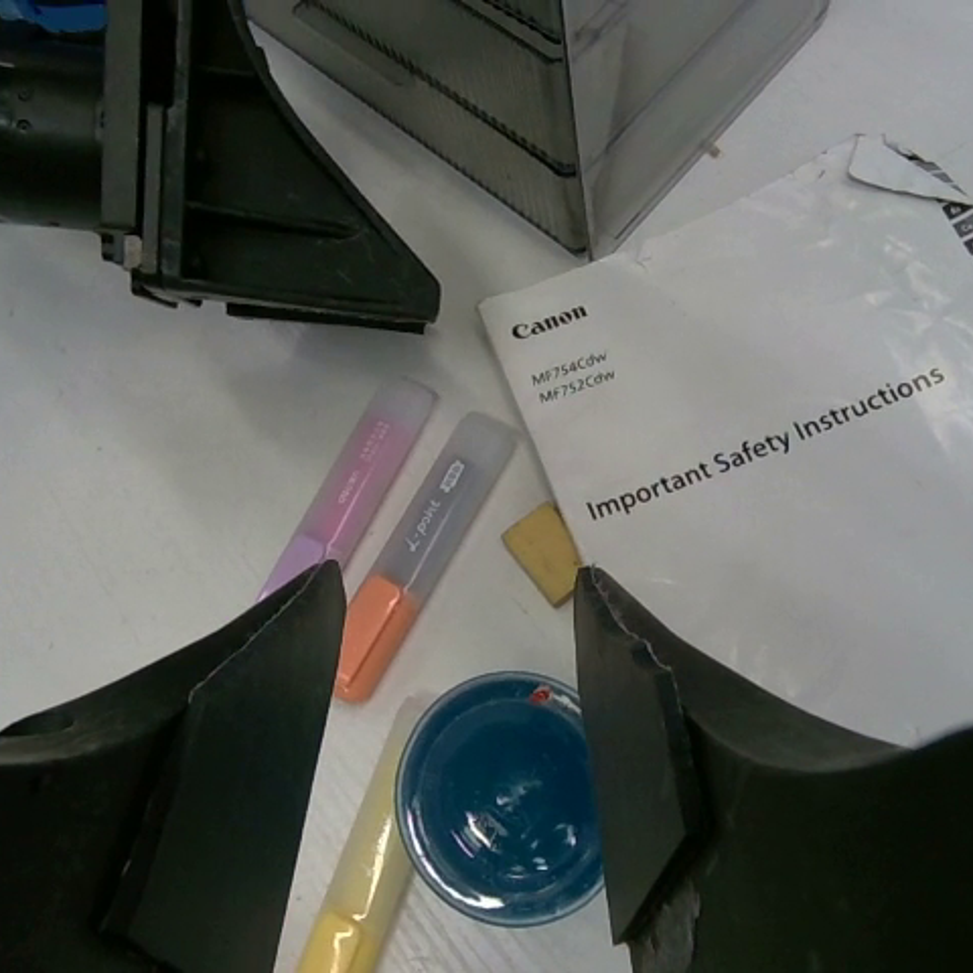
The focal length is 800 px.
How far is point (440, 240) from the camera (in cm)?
35.0
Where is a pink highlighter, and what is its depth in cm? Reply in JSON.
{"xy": [363, 471], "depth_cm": 30.9}
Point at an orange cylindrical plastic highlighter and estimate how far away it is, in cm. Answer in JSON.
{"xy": [414, 558], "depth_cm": 29.5}
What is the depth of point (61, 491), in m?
0.35
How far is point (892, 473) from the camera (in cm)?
28.3
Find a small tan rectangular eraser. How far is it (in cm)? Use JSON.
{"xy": [540, 542], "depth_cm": 28.9}
